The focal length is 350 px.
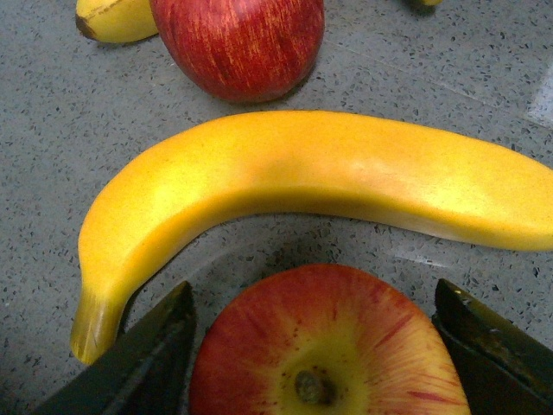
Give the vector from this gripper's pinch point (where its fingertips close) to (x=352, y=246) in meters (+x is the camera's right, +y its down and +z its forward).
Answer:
(0.023, -0.007, 0.042)

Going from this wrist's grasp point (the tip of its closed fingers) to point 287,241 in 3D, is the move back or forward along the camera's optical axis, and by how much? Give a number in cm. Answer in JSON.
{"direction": "forward", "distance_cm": 4.7}

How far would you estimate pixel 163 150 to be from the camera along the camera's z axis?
132 mm

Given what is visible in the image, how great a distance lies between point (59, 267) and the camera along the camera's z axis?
161 millimetres

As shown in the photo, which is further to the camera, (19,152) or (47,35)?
(47,35)

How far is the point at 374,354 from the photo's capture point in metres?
0.07

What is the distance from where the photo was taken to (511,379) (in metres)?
0.07

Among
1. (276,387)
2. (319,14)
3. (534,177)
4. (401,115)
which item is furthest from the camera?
(401,115)

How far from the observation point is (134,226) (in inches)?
5.03

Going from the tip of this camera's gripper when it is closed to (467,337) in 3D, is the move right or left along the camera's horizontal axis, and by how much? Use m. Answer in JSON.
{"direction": "right", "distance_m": 0.036}

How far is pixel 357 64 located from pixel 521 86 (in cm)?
7.6

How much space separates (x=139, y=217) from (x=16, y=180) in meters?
0.10

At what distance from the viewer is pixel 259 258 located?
0.15m

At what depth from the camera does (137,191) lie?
0.13 metres

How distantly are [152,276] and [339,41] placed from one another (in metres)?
0.15

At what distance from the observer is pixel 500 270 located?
0.437 feet

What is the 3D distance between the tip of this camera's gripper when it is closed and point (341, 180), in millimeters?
39

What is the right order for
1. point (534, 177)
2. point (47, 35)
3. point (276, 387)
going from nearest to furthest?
point (276, 387), point (534, 177), point (47, 35)

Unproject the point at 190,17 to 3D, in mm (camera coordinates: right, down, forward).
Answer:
(-29, -67, 117)

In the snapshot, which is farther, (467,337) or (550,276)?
(550,276)

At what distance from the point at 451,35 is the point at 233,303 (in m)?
0.17

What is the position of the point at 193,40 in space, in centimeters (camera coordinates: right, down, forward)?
(-2.9, -6.1, 12.1)

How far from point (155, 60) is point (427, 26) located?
0.15 metres

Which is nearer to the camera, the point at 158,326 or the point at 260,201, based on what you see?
the point at 158,326

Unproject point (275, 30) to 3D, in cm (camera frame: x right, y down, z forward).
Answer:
(0.0, -6.5, 12.2)

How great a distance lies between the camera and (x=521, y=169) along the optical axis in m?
0.12

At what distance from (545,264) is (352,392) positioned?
0.11 m
